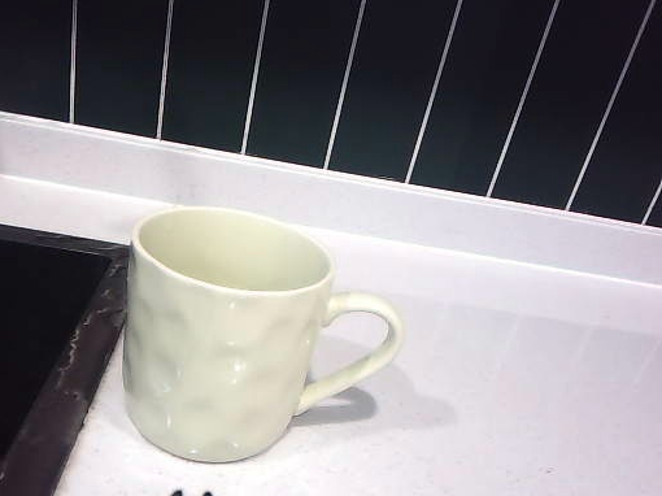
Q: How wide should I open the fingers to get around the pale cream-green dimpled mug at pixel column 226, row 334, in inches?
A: Best guess: 4.9 in.
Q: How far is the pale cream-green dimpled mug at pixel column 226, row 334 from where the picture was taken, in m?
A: Around 0.231 m.
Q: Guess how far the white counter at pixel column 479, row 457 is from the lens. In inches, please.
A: Somewhere near 12.0 in.
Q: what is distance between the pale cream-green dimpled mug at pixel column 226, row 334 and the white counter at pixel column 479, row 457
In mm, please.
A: Estimated: 162 mm.
